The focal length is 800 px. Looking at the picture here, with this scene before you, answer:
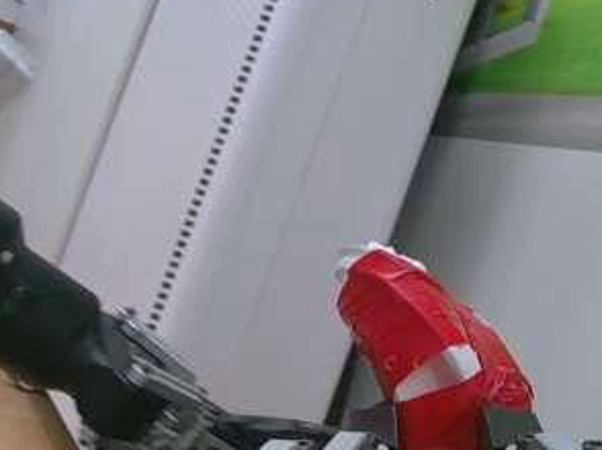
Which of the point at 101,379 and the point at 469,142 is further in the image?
the point at 469,142

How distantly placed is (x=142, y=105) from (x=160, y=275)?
16.36 inches

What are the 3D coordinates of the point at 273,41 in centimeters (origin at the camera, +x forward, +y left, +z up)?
(102.7, 3.2, 23.1)

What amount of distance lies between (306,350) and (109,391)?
768mm

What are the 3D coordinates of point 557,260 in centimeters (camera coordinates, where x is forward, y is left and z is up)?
(113.4, -37.5, -5.3)

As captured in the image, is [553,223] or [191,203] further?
[553,223]

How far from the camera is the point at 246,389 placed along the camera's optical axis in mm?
1082

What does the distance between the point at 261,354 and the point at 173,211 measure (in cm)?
22.4

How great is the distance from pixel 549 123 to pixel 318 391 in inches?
21.66

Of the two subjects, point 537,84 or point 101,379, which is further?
point 537,84

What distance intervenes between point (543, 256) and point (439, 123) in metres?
0.410

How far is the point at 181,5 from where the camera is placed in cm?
136.2

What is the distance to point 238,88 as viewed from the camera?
1038 mm

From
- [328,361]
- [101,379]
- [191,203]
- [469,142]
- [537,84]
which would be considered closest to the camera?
[101,379]

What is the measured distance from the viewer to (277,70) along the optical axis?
3.372ft

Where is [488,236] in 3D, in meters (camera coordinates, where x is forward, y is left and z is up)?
(1.281, -0.306, -0.019)

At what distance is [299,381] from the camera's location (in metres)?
1.119

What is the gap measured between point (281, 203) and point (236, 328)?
173mm

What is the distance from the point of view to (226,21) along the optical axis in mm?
1147

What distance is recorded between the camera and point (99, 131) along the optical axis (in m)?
1.528

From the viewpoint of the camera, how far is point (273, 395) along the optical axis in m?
1.103

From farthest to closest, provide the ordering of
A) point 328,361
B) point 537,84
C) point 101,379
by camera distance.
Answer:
point 537,84
point 328,361
point 101,379

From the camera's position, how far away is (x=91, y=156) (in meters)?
1.532
